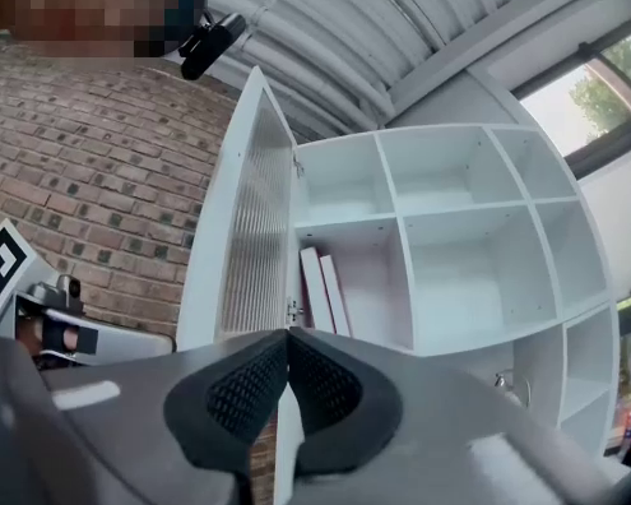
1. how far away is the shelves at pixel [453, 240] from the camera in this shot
approx. 615 mm
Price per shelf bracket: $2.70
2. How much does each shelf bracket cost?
$2.70
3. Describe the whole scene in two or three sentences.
A dark gripper reaches in from the bottom of the view toward a white shelving cabinet whose door stands open. Most of the compartments are empty, though one holds a couple of thin, upright white items. There is a brick surface on the left, a white ribbed surface at the top, and a window at the upper right.
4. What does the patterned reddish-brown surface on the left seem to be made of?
Brick
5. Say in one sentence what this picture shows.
A gripper is held in front of a white cabinet with an open door and several mostly empty compartments, next to a brick surface.
